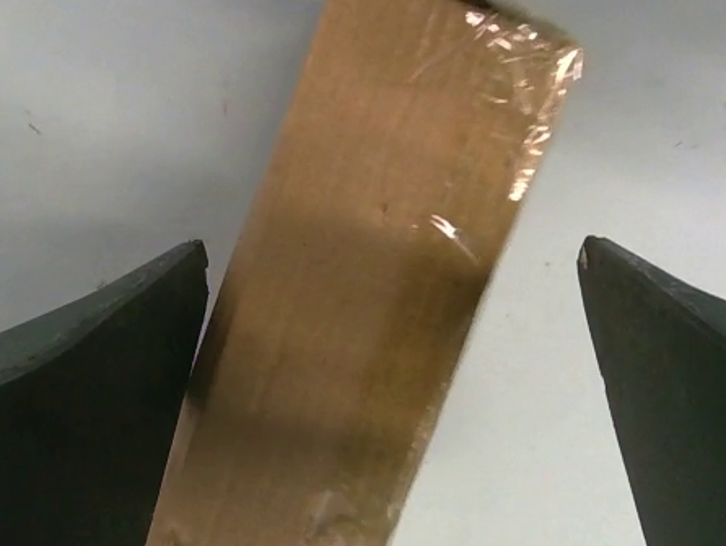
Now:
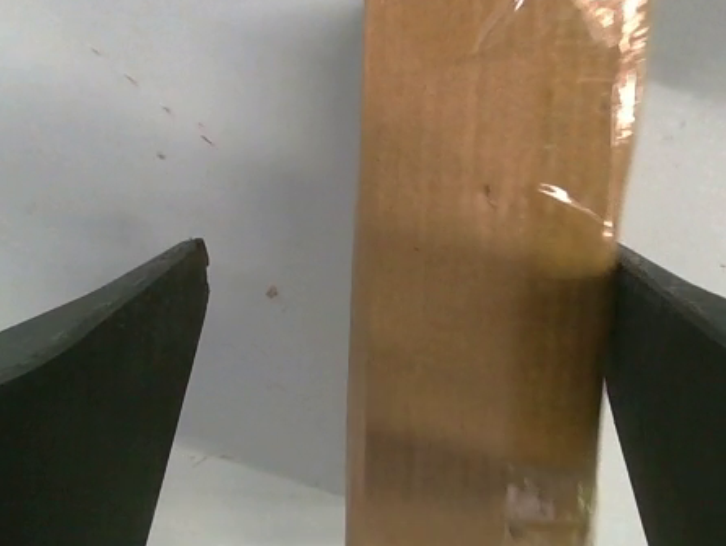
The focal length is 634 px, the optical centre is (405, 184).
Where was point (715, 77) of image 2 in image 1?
hidden
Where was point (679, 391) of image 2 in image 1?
on the gripper
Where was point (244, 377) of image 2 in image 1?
hidden
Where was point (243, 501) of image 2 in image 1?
hidden
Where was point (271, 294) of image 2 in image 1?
hidden
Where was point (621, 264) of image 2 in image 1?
on the gripper
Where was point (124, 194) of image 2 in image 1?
out of view
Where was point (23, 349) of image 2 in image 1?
on the gripper
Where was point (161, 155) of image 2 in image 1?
out of view
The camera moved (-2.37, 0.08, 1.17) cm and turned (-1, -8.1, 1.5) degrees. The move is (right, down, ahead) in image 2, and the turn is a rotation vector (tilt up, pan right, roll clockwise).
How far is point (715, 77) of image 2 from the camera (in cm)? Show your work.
Same point in image 1: hidden, so can't triangulate
Depth ≈ 20.5 cm
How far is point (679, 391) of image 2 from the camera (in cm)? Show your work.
Same point in image 1: it moves with the camera, so can't triangulate
Depth ≈ 9.8 cm
